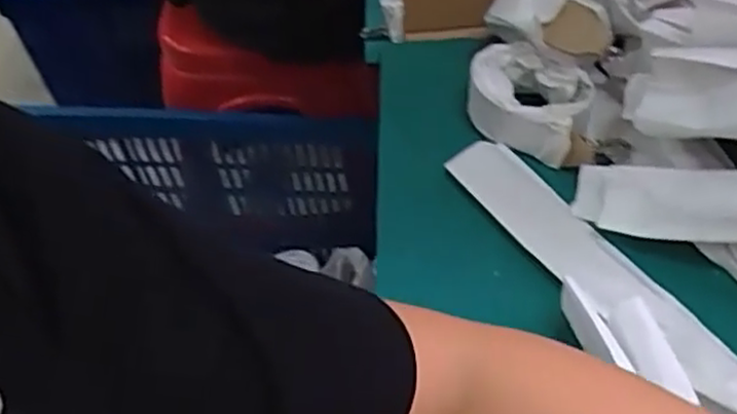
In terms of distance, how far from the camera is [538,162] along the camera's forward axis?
0.578m

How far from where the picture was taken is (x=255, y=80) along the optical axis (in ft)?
3.859

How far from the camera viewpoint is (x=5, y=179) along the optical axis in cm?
21.1

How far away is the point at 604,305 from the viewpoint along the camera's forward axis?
1.534 ft

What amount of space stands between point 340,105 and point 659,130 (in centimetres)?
67.5

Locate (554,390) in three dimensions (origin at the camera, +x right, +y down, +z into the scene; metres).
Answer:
(0.080, 0.078, 0.306)

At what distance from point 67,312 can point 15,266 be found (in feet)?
0.055

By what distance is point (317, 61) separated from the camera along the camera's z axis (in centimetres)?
108.6

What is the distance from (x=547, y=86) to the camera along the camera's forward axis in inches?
23.71

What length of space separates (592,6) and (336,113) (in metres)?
0.606

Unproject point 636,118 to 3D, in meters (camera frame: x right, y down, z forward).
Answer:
(0.195, -0.064, 0.506)

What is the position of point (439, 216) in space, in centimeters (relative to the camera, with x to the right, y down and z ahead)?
(5.8, 0.7, 57.6)

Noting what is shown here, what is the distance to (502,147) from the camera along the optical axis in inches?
23.21

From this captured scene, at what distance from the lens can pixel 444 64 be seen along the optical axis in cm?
67.0

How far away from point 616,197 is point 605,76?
0.520 feet

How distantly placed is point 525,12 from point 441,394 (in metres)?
0.395

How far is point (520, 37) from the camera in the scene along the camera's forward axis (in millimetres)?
619
